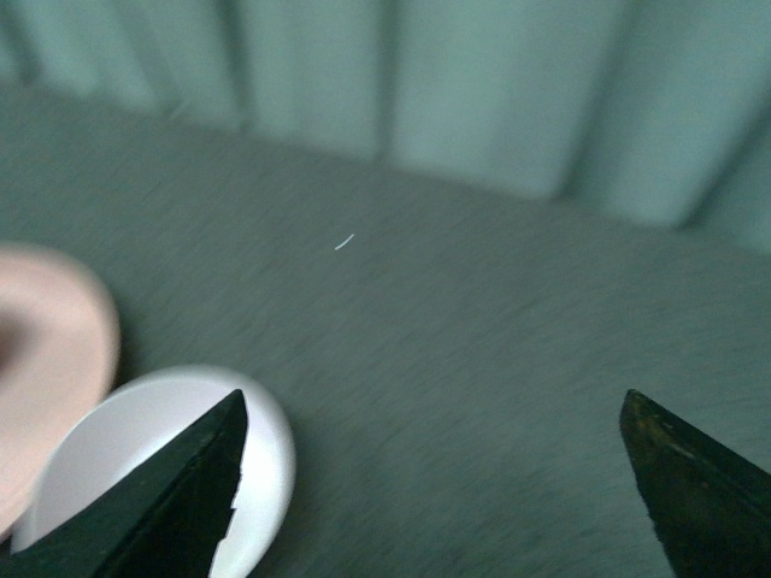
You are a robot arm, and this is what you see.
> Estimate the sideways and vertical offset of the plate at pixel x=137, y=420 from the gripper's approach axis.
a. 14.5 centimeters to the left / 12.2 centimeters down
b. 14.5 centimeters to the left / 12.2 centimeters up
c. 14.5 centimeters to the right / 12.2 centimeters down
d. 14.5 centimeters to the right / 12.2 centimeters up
a
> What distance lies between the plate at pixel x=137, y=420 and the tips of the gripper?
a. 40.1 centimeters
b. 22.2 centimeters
b
